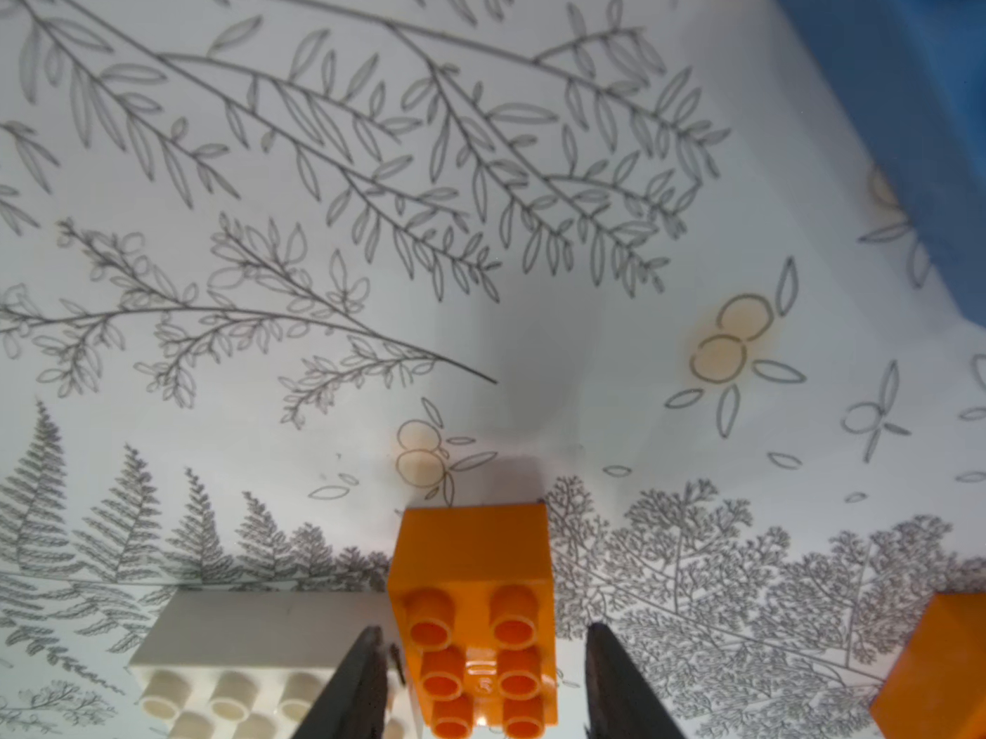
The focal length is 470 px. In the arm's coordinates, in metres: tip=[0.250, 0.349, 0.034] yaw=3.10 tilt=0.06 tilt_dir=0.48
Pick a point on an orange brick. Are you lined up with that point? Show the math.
Orange brick: pixel (469, 579)
Where the gripper would land: (482, 648)
Error right in the image ≈ -0.002 m
Error up in the image ≈ 0.017 m
Image right, in the arm's axes = (cos(yaw), sin(yaw)) = (cos(3.10), sin(3.10)) = (-0.999, 0.042)
Image up, in the arm's axes = (-sin(yaw), cos(yaw)) = (-0.042, -0.999)
Move = error right × image right + error up × image up = -0.002 × (-0.999, 0.042) + 0.017 × (-0.042, -0.999) = (0.001, -0.017) m
New position = tip + move = (0.250, 0.349) + (0.001, -0.017) = (0.251, 0.332) m
Distance to move = √(0.001² + (-0.017)²) = 0.017 m
Lined up (within 0.02 m)? 0.017 < 0.02, so yes
